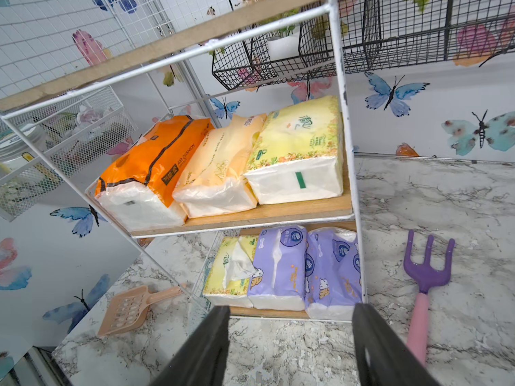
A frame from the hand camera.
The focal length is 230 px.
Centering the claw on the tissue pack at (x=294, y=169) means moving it 0.006 m to the right and 0.008 m up.
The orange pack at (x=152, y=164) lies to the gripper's left.
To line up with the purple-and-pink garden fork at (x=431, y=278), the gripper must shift right.
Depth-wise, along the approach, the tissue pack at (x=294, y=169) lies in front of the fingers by 0.136 m.
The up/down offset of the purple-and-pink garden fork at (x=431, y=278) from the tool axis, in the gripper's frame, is 0.210 m down.
